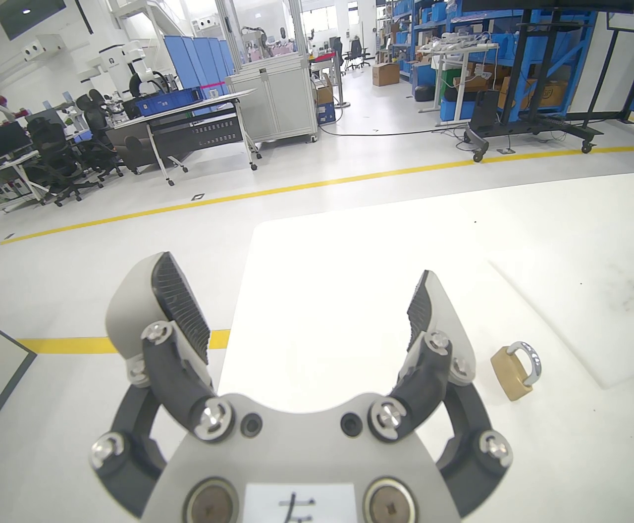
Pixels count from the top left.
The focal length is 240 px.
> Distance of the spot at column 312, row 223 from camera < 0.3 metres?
nope
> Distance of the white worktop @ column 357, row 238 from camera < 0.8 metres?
yep
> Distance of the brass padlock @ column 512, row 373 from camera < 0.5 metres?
yep
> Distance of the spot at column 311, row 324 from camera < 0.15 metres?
nope
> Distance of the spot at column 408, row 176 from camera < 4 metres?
yep
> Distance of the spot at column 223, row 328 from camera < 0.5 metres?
nope
